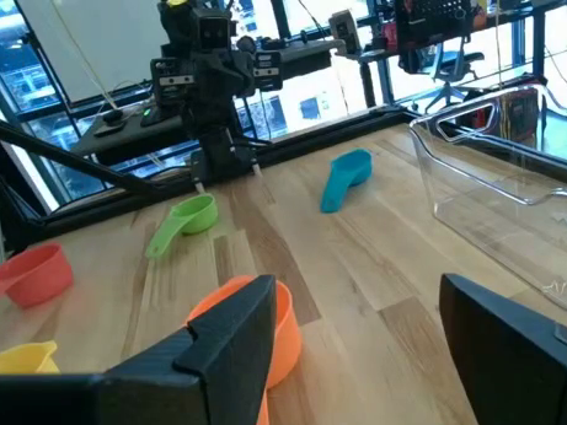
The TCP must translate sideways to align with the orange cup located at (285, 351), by 3.9 cm left.
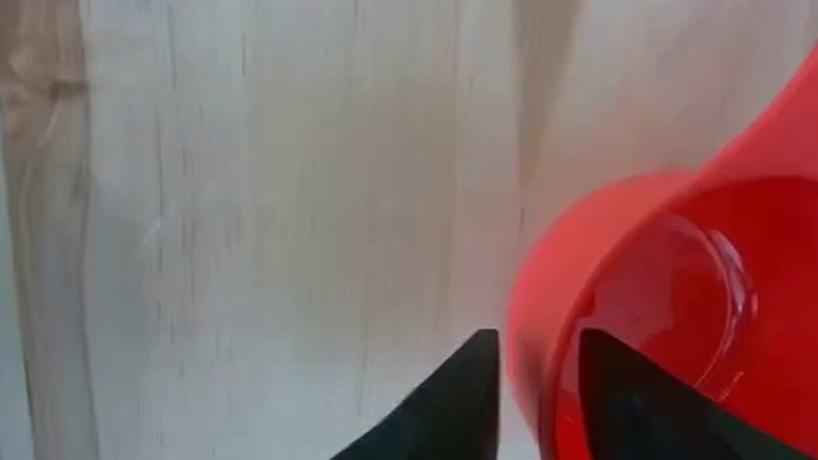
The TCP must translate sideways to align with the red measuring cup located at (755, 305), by 5.1 cm right.
